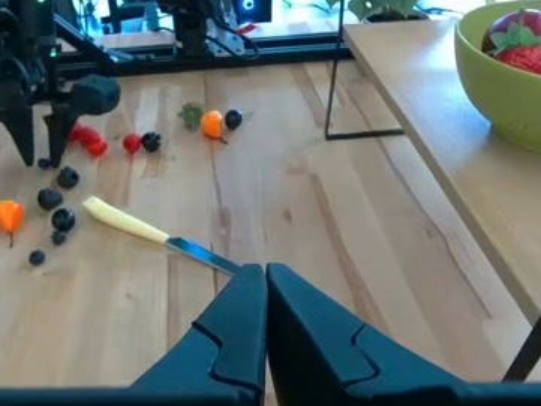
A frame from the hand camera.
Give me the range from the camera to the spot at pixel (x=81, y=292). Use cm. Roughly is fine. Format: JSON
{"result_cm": 43}
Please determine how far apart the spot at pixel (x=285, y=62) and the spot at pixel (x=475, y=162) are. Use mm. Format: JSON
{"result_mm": 511}
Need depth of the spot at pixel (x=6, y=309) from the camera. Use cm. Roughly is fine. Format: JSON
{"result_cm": 41}
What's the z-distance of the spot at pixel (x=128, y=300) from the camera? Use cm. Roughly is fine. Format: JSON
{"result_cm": 43}
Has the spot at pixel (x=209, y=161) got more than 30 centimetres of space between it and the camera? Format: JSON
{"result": true}
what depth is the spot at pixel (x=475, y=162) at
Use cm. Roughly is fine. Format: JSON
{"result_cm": 35}
